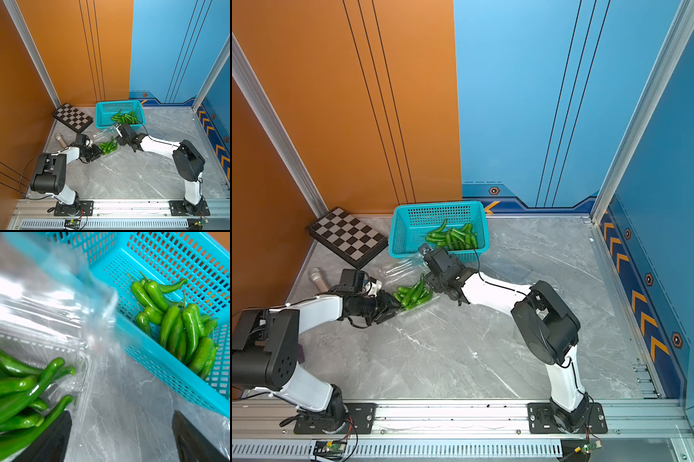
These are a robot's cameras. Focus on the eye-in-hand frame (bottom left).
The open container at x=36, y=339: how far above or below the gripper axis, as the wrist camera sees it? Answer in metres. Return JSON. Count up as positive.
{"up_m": 0.011}
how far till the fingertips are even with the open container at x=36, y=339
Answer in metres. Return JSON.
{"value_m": 0.104}
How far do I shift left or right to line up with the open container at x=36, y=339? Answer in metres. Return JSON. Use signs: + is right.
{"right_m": -0.122}
